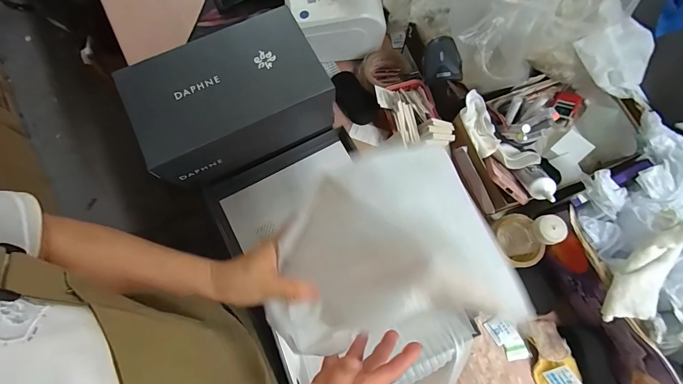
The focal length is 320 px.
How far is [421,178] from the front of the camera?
1.101ft

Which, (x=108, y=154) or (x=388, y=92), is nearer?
(x=388, y=92)

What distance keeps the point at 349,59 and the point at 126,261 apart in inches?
23.02

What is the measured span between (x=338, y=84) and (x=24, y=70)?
1566mm

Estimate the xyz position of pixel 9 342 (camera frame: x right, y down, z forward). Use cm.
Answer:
(-18.7, 8.5, 18.2)

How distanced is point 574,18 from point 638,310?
0.444m

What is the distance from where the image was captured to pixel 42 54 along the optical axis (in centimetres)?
136.4

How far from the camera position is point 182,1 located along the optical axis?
33.02 inches

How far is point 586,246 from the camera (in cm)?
47.6

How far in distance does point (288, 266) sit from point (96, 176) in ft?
4.695

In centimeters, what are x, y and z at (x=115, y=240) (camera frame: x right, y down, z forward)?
(-24.6, 5.3, 35.2)

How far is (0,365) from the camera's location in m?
0.174

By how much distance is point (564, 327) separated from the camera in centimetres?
55.7

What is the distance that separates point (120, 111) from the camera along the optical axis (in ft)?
4.409

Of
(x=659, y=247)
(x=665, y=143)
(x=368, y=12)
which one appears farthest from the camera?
(x=368, y=12)

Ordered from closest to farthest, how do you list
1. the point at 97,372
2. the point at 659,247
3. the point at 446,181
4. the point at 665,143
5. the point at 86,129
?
the point at 97,372 → the point at 446,181 → the point at 659,247 → the point at 665,143 → the point at 86,129

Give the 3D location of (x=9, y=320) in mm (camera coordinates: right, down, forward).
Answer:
(-194, 75, 188)

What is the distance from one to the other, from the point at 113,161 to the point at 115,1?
0.716 m

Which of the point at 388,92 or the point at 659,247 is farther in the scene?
the point at 388,92

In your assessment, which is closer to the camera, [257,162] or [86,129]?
[257,162]

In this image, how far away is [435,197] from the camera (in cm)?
33.7

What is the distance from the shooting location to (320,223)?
346 mm

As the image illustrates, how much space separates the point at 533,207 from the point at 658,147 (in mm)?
189
